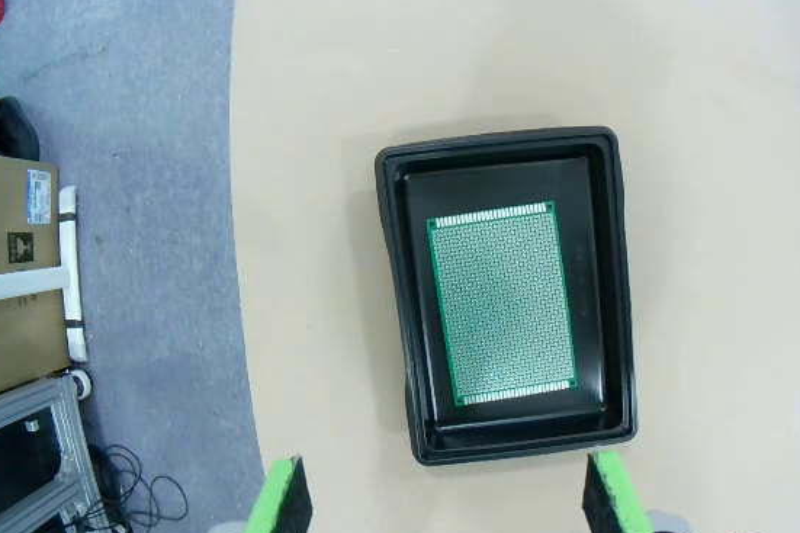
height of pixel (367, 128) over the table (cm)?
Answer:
around 0.0 cm
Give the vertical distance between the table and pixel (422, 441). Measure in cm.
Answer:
around 2.9 cm
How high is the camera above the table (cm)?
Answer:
around 32.4 cm
